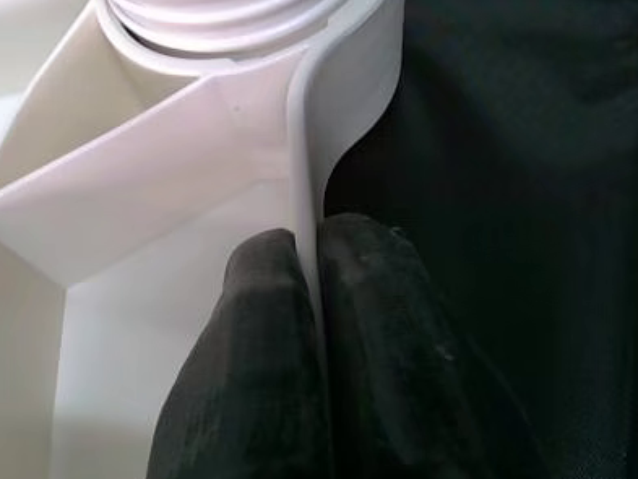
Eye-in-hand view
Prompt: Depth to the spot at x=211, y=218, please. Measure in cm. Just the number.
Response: 14.7

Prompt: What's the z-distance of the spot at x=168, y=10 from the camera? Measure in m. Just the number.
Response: 0.108

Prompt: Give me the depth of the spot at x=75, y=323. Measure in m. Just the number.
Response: 0.144

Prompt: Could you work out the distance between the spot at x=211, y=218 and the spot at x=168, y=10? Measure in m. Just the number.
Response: 0.052

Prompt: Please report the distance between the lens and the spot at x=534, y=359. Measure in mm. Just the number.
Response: 125

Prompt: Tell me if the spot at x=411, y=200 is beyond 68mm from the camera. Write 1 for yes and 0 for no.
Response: 1

